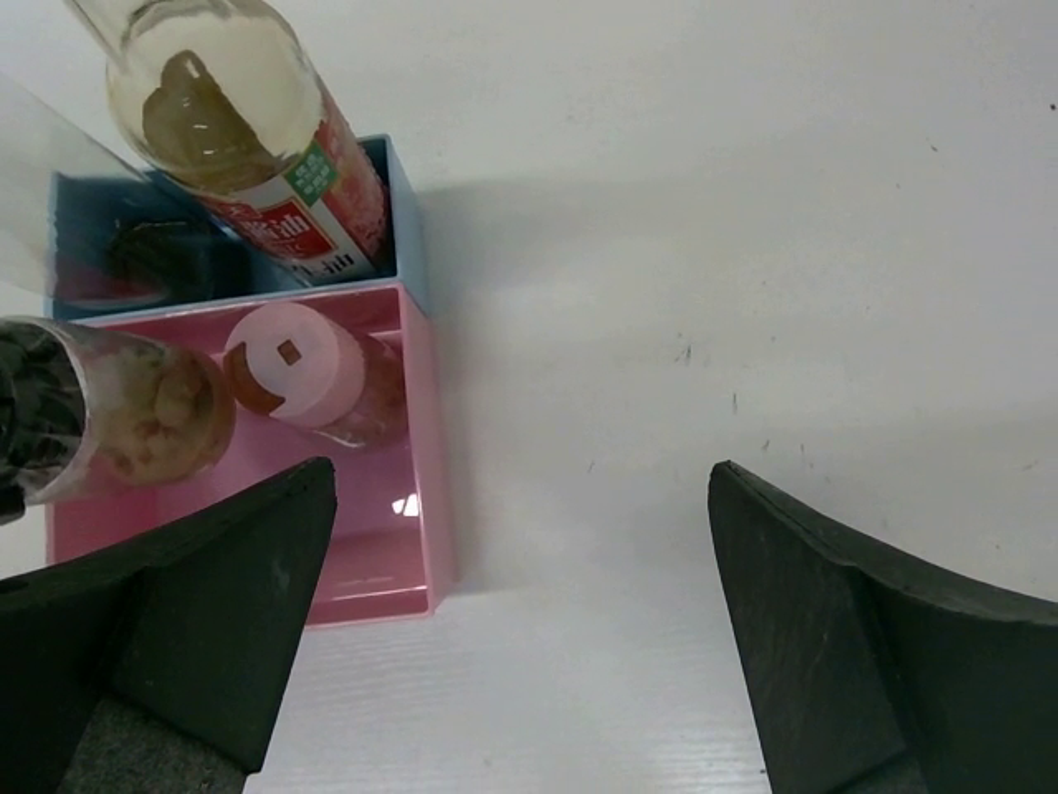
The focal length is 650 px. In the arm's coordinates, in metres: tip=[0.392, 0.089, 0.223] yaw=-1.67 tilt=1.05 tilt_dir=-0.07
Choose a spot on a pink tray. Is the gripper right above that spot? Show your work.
Pink tray: at (390, 563)
Spot straight below the gripper: (552, 497)
Error right in the image ~ -0.087 m
Error up in the image ~ -0.036 m
Image right, in the arm's axes = (cos(yaw), sin(yaw)) = (cos(-1.67), sin(-1.67)) = (-0.099, -0.995)
Image up, in the arm's axes = (-sin(yaw), cos(yaw)) = (0.995, -0.099)
Move = error right * image right + error up * image up = -0.087 * (-0.099, -0.995) + (-0.036) * (0.995, -0.099) = (-0.027, 0.090) m
Target = tip + move = (0.392, 0.089) + (-0.027, 0.090) = (0.365, 0.179) m
Distance to move = sqrt((-0.027)**2 + 0.090**2) = 0.094 m
Lined up (within 0.02 m)? 0.094 >= 0.02, so no
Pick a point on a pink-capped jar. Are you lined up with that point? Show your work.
Pink-capped jar: at (300, 371)
Spot straight below the gripper: (552, 497)
Error right in the image ~ -0.095 m
Error up in the image ~ 0.045 m
Image right, in the arm's axes = (cos(yaw), sin(yaw)) = (cos(-1.67), sin(-1.67)) = (-0.099, -0.995)
Image up, in the arm's axes = (-sin(yaw), cos(yaw)) = (0.995, -0.099)
Move = error right * image right + error up * image up = -0.095 * (-0.099, -0.995) + 0.045 * (0.995, -0.099) = (0.054, 0.090) m
Target = tip + move = (0.392, 0.089) + (0.054, 0.090) = (0.446, 0.179) m
Distance to move = sqrt(0.054**2 + 0.090**2) = 0.105 m
Lined up (within 0.02 m)? 0.105 >= 0.02, so no
